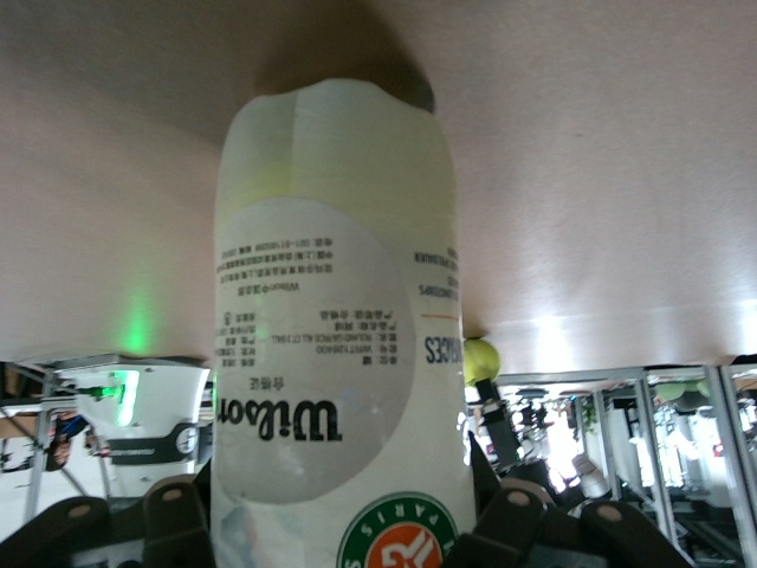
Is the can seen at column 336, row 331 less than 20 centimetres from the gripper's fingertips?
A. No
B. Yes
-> B
